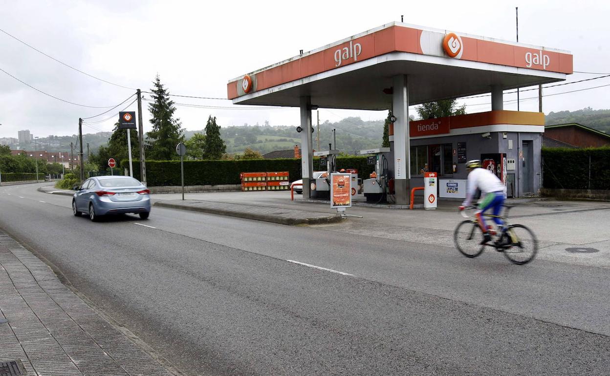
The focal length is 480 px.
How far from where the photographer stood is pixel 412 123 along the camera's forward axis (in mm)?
24703

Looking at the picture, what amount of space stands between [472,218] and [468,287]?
8624mm

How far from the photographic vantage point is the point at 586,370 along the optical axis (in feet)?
12.6

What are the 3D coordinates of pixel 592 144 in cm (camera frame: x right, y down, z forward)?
(2329, -350, 3859)

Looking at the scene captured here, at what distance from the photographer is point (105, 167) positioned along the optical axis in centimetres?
7550

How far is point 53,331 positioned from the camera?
4.73 metres

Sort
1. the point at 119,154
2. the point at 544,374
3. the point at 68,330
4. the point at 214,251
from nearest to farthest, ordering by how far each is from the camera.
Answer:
the point at 544,374, the point at 68,330, the point at 214,251, the point at 119,154

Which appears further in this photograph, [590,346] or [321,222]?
[321,222]

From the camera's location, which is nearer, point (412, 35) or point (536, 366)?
point (536, 366)

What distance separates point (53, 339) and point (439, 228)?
10.5 m

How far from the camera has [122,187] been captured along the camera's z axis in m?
15.9

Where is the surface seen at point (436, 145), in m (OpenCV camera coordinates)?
(6.59, -2.15, 23.94)

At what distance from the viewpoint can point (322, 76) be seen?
19688 mm

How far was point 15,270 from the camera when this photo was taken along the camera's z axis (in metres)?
7.62

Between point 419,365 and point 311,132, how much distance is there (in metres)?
21.3

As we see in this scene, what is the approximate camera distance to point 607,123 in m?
54.0

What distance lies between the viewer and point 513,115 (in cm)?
2169

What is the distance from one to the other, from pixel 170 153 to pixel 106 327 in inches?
2783

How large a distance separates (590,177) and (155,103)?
65422 mm

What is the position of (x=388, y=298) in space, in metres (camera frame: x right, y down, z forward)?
(1.07, 1.41, 6.11)

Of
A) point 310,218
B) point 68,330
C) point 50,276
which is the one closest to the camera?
point 68,330

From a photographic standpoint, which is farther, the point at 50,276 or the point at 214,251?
the point at 214,251

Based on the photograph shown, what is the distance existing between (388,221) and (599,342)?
10671 mm
